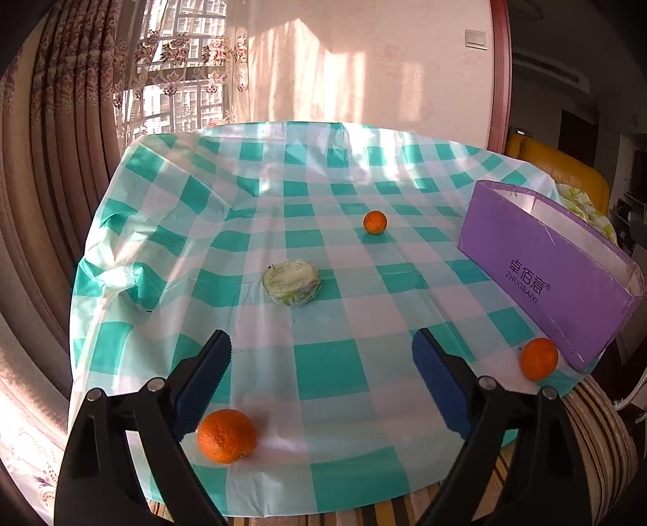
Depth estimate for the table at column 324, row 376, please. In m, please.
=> 0.192 m
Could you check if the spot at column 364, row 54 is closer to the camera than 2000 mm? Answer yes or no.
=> yes
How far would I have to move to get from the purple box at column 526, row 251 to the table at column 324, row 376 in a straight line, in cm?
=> 27.6 cm
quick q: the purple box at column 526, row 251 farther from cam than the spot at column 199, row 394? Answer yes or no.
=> yes
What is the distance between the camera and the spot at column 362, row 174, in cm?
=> 61.4 cm
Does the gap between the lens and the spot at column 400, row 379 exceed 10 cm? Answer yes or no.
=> yes
